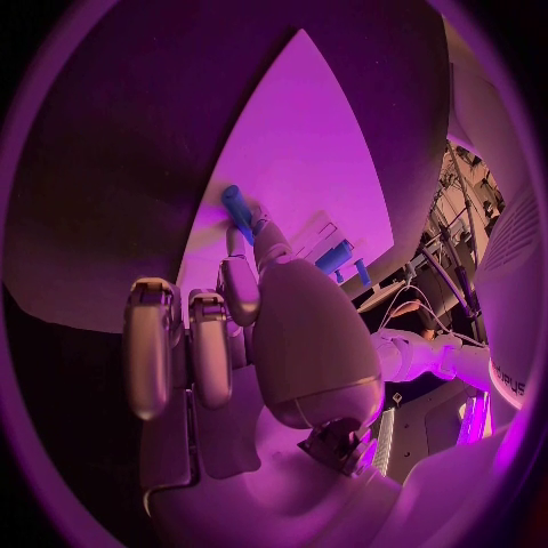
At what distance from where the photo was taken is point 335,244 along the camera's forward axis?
0.18 metres

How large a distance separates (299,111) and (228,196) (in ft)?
0.22

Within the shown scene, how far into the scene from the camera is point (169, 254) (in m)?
0.14

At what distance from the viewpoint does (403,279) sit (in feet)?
3.98

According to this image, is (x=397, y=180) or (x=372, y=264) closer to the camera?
(x=397, y=180)

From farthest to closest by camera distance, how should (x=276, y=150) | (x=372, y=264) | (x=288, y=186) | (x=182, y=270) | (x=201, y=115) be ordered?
(x=372, y=264), (x=182, y=270), (x=288, y=186), (x=276, y=150), (x=201, y=115)

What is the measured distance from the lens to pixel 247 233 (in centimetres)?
13.0

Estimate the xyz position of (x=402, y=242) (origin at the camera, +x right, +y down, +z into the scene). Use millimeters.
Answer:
(357, -67, 324)

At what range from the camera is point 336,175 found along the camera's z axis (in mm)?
122

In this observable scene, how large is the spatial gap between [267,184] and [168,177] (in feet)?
0.24

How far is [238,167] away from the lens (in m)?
0.10

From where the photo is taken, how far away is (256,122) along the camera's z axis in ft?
0.25

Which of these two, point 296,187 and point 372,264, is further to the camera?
point 372,264

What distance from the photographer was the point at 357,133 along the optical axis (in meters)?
0.09

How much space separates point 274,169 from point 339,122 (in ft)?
0.19

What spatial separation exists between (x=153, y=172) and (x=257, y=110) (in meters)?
0.07

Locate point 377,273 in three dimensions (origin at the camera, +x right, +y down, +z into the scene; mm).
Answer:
(379, 0, 472)

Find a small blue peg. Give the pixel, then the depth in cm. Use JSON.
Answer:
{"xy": [236, 208], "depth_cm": 11.0}
